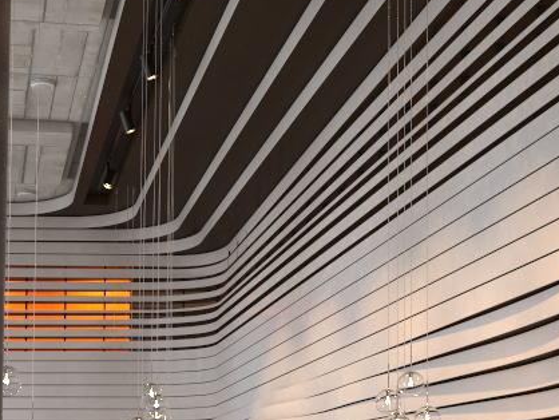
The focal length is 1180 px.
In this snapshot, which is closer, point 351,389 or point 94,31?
point 351,389

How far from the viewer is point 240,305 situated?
1537 centimetres

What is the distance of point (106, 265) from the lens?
1774 cm

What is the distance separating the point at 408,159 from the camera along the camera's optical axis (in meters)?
9.81

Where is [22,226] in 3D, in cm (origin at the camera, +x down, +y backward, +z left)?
(20, -1761, 382)

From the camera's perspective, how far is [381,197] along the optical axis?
33.7 feet

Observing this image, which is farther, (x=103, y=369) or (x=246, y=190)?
(x=103, y=369)

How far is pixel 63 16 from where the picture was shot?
36.4ft

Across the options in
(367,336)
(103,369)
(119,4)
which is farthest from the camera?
(103,369)

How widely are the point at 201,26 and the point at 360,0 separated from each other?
1.83 m

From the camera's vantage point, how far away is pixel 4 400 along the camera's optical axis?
56.3 ft

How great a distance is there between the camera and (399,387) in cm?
767

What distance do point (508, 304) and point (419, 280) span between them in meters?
1.42

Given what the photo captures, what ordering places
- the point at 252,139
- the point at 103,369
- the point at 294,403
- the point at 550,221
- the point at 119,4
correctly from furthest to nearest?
the point at 103,369
the point at 252,139
the point at 294,403
the point at 119,4
the point at 550,221

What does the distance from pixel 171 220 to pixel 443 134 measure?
339 inches

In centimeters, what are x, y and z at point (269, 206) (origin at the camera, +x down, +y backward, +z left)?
(-3, -1471, 13)

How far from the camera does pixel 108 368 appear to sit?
17.3 meters

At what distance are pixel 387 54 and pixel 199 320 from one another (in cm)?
746

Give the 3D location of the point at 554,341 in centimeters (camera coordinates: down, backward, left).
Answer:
(80, -735, -164)

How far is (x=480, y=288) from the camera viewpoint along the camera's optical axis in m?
8.16

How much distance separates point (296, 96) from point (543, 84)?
456 cm

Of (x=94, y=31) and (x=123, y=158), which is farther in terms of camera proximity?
(x=123, y=158)

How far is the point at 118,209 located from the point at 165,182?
214cm
